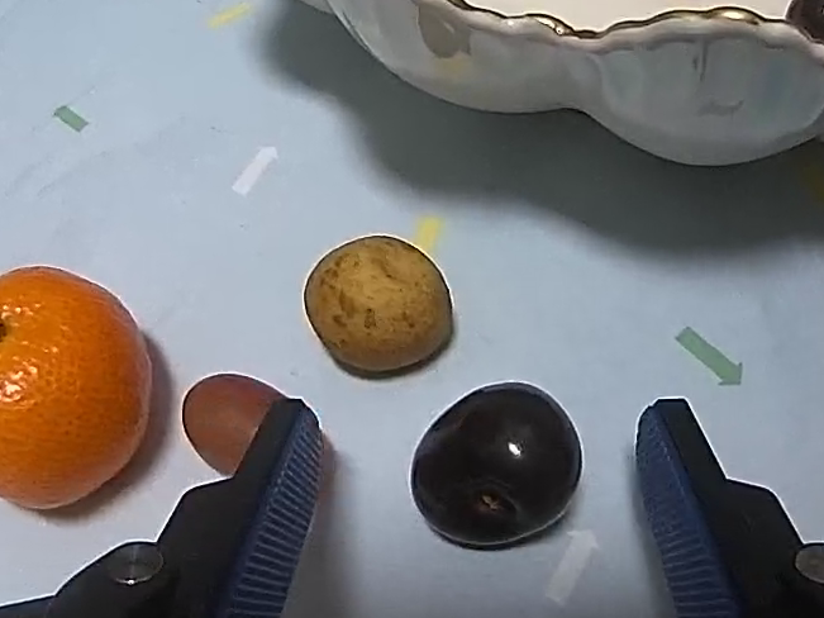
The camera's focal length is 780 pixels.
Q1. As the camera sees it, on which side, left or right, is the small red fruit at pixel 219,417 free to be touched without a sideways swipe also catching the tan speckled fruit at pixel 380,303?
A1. Left

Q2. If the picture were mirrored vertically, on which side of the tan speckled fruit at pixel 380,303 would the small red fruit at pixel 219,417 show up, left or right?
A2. Left

